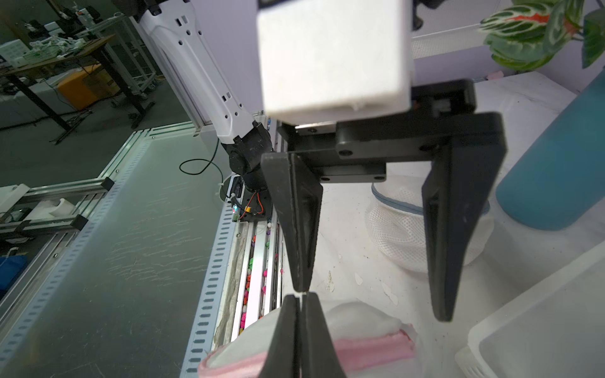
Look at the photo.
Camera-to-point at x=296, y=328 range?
About 74 millimeters

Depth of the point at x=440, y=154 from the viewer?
About 103 millimeters

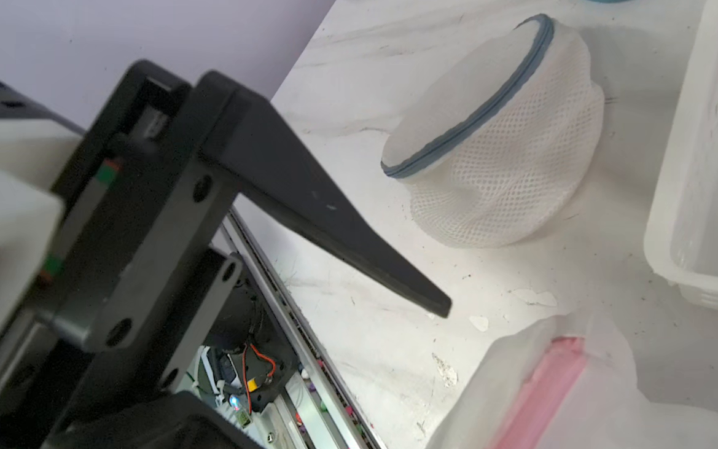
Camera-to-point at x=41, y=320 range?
About 100 millimeters

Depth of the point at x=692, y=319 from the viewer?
About 231 millimeters

